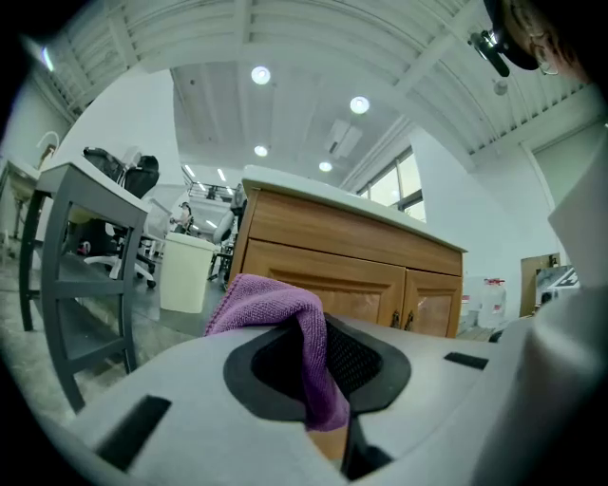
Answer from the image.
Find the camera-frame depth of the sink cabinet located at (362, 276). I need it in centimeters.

21.4 centimeters

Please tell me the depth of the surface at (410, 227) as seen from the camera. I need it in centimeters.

24.1 centimeters

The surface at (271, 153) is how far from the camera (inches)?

231.2 inches

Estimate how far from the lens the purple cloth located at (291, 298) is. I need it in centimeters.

8.7 centimeters

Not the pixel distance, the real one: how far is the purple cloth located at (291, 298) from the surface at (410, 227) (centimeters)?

26.5 centimeters

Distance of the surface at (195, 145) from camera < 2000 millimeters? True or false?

False

